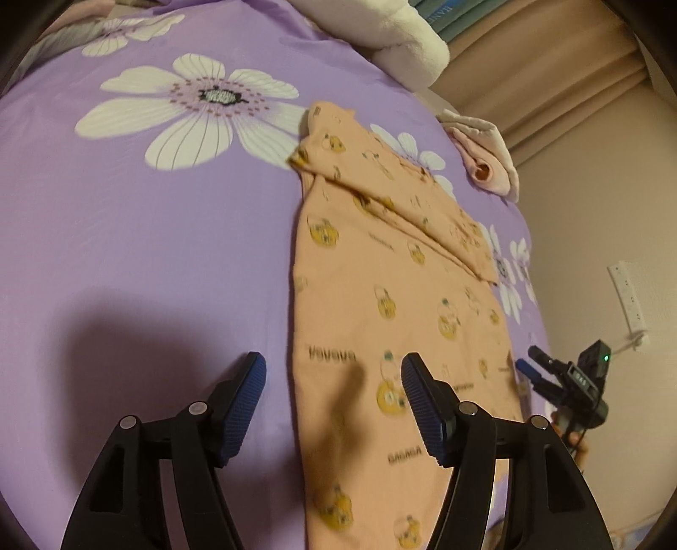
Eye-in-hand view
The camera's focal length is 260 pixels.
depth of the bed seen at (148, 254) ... 10.3cm.
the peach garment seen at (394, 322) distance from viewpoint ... 18.7cm.
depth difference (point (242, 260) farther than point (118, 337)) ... 5.5cm.
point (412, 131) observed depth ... 46.3cm.
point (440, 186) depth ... 42.1cm.
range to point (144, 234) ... 10.4cm.
